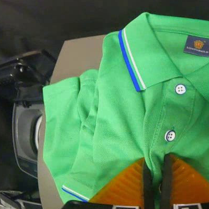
**Question:** How far apart are the spot at (24, 19) and the spot at (34, 33) in real space, point to point?
a) 8.9 cm
b) 12.8 cm
c) 6.3 cm
d) 4.4 cm
**Answer:** b) 12.8 cm

**Question:** Which object has the greater depth, the spot at (87, 31) or the spot at (51, 3)?
a) the spot at (87, 31)
b) the spot at (51, 3)
**Answer:** a) the spot at (87, 31)

**Question:** Estimate the distance between the camera and the spot at (48, 40).
a) 85.6 cm
b) 48.8 cm
**Answer:** a) 85.6 cm

